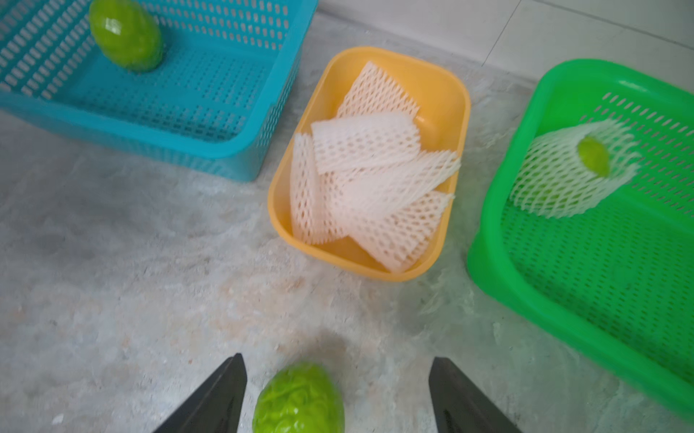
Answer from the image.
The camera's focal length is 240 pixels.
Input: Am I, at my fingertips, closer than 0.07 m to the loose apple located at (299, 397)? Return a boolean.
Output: False
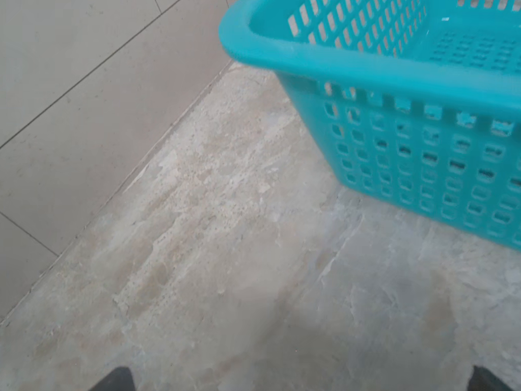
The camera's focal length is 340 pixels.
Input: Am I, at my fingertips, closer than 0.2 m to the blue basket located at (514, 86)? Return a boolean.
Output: True
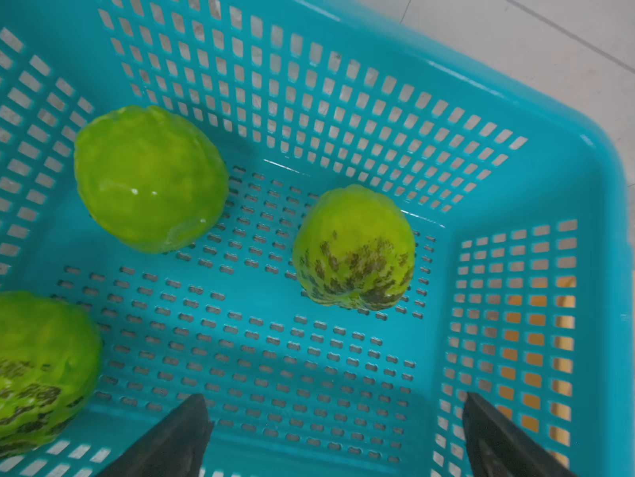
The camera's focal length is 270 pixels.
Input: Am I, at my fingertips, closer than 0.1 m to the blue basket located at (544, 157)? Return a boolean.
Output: False
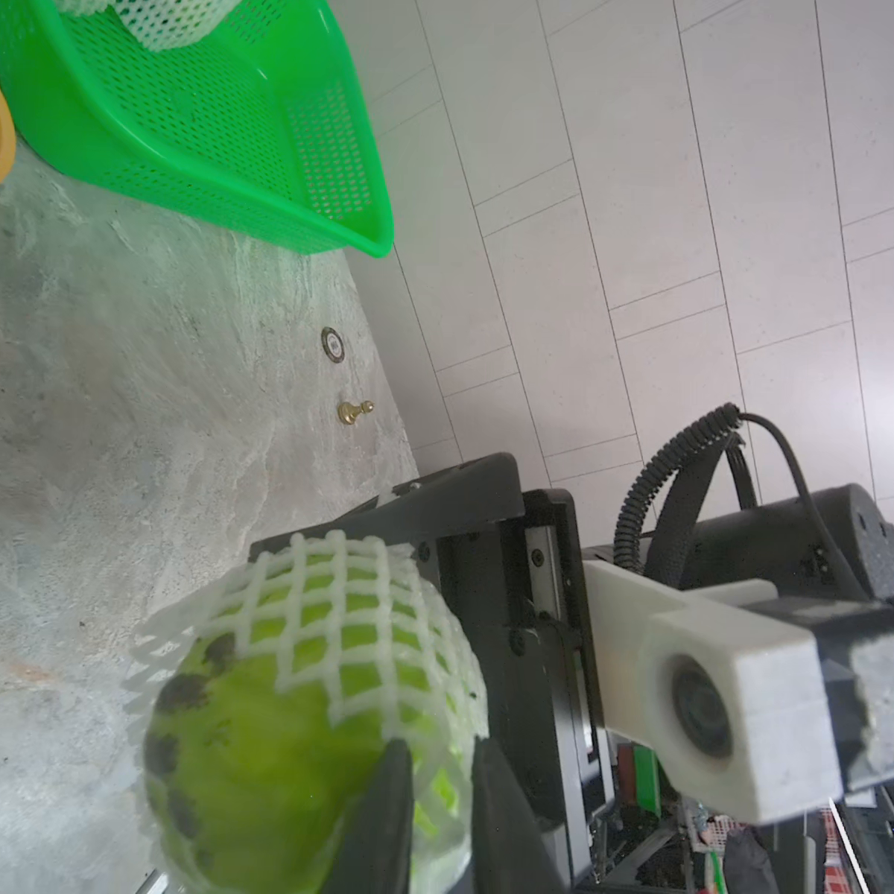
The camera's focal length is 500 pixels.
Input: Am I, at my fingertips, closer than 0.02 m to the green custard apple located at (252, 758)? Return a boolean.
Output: False
